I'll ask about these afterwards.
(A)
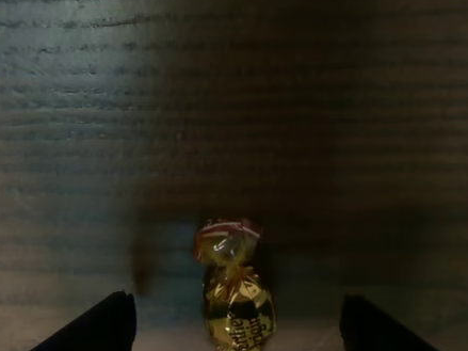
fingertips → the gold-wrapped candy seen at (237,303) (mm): 7
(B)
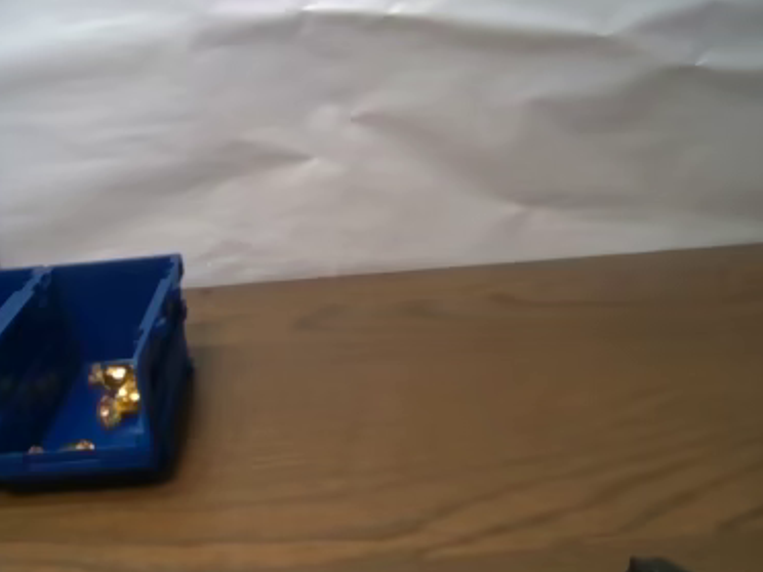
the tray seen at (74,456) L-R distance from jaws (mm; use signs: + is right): -136
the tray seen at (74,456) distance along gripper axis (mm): 222
